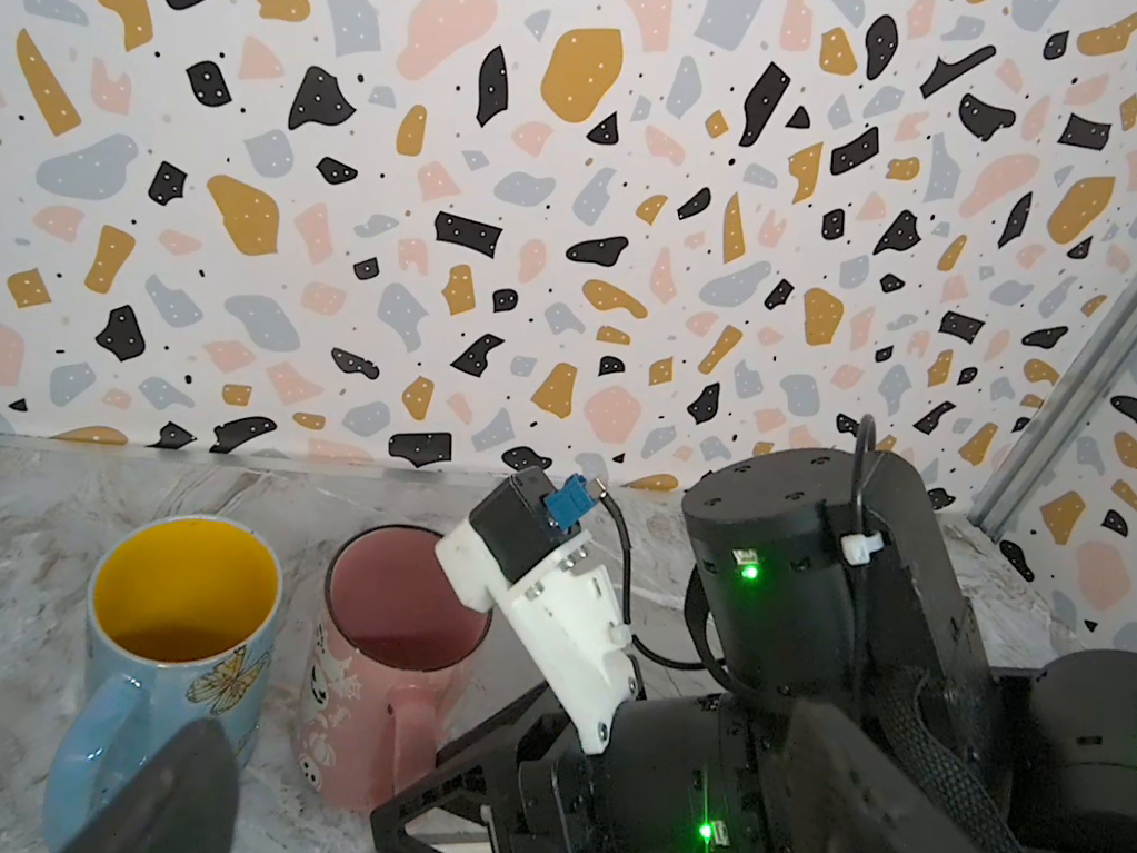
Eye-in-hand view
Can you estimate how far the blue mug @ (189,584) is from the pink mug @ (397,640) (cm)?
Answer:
about 11.9 cm
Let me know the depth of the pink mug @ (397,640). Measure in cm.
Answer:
about 43.4 cm
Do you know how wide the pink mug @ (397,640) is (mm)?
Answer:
about 77 mm
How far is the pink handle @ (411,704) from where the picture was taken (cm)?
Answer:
about 34.3 cm
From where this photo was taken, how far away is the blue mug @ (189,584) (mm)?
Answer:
about 390 mm
